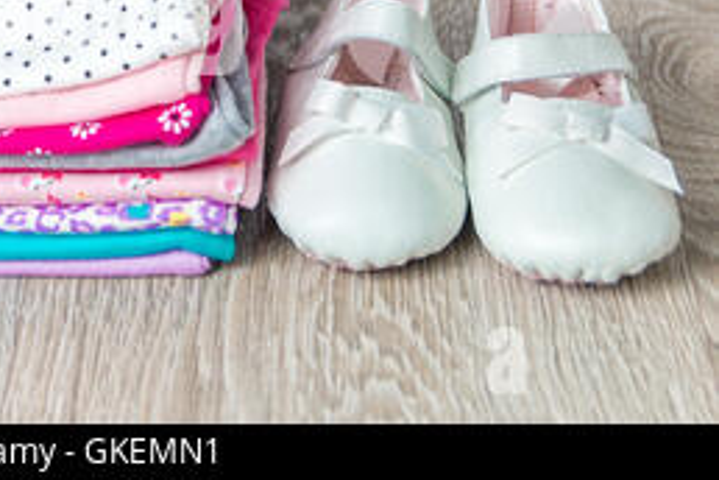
<question>Q: distance between the white baby shoe @ x=372, y=113 and the pair of white baby shoes @ x=511, y=107 in metres? Round it.</question>
<answer>0.04m</answer>
